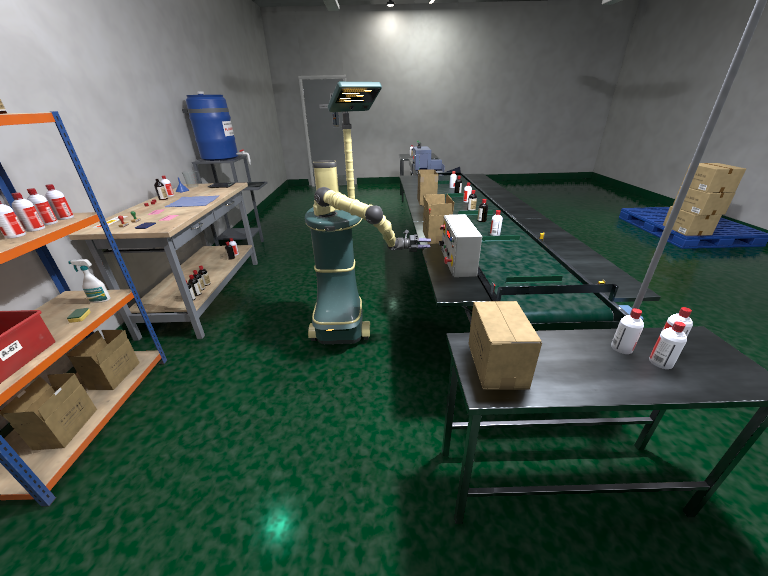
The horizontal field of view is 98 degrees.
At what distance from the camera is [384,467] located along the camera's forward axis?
168.7cm

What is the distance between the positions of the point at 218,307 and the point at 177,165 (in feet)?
5.129

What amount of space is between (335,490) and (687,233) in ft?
15.483

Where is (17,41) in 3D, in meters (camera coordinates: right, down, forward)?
(-2.082, -1.400, 1.903)

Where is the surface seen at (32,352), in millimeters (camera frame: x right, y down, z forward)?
(-1628, 299, 1551)

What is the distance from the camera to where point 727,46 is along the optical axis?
14.747ft

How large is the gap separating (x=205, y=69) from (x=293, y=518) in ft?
15.502

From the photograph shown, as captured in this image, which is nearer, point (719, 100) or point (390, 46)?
point (719, 100)

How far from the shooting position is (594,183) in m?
7.024

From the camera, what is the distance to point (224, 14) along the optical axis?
452.6 centimetres

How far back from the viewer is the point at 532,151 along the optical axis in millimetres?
7178

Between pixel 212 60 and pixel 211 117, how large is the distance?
136.9 centimetres

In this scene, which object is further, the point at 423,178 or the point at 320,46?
the point at 320,46

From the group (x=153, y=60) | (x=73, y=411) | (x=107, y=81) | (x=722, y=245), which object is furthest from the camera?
(x=722, y=245)

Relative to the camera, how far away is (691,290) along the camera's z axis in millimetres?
3136

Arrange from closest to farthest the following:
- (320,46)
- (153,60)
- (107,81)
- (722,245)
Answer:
(107,81)
(153,60)
(722,245)
(320,46)

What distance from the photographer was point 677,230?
404.3 centimetres

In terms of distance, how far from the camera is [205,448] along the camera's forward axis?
1801mm

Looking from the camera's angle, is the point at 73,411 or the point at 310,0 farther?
the point at 310,0

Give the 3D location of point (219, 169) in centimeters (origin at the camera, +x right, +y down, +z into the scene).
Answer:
(-209.6, -151.0, 426.8)

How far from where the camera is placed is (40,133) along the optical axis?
2.019 m

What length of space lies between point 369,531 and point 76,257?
248.1cm

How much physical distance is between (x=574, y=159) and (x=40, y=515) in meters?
8.953
